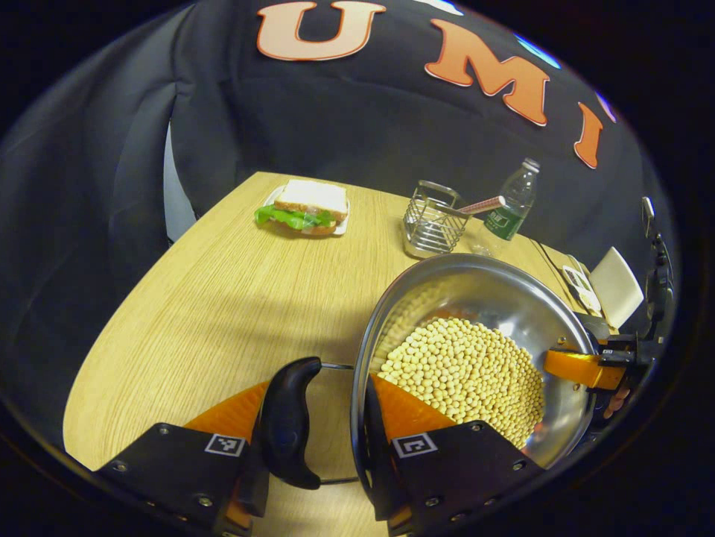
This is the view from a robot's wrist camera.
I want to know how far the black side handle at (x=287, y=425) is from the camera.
around 79 mm

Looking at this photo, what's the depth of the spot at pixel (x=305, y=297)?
around 217 mm

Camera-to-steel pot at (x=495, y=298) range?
around 216 mm

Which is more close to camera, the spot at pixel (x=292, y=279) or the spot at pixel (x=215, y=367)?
the spot at pixel (x=215, y=367)

